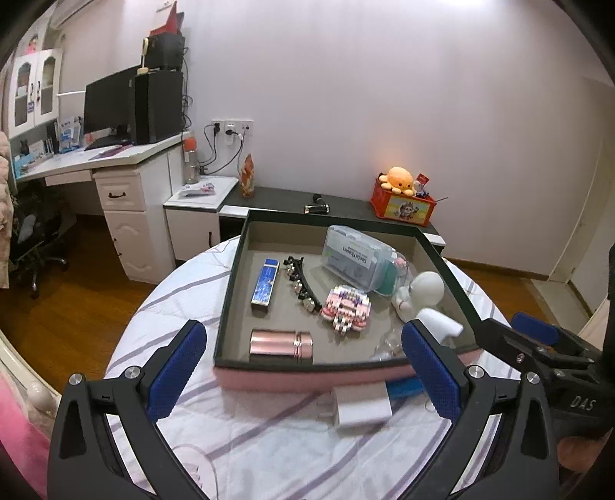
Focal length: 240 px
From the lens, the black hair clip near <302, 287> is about 28.8 centimetres away.
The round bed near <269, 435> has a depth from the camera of 15.5 centimetres.
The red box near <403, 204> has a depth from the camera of 116.3 centimetres.
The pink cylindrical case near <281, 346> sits 18.2 centimetres from the camera.
